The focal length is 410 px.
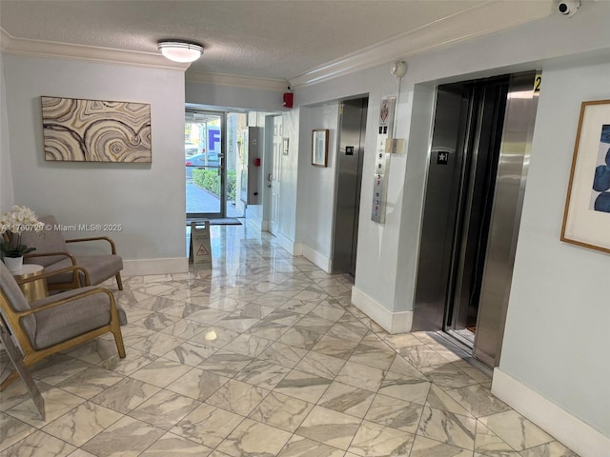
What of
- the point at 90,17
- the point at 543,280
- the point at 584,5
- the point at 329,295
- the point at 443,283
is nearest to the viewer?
the point at 584,5

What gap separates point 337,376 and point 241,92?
416 cm

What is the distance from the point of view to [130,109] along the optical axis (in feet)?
14.6

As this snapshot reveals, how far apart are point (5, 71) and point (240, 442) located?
414 cm

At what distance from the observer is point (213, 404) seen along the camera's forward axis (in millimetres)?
2611

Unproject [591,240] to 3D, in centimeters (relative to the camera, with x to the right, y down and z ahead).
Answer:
(151, 6, 217)

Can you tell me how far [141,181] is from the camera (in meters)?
4.71

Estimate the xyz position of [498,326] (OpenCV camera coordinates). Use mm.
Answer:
(1458, 738, 3115)

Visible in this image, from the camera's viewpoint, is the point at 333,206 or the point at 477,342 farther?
the point at 333,206

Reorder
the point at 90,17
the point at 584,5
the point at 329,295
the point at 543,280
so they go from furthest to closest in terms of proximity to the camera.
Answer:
the point at 329,295
the point at 90,17
the point at 543,280
the point at 584,5

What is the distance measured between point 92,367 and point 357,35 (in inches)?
127

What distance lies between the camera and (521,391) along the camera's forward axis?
8.61 feet

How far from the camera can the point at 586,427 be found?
2.25 metres

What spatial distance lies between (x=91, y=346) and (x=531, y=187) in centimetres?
337

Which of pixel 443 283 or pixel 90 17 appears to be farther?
pixel 443 283

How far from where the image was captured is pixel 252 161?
7.45 meters

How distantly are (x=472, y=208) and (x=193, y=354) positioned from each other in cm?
259

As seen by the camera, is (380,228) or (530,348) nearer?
(530,348)

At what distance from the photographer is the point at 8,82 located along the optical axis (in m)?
4.07

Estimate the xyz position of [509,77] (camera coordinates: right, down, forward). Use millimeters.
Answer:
(1485, -1098, 2996)

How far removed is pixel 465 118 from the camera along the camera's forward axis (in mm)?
3453

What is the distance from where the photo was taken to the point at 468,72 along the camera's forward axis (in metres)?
2.77

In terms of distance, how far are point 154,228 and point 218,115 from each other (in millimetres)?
4043
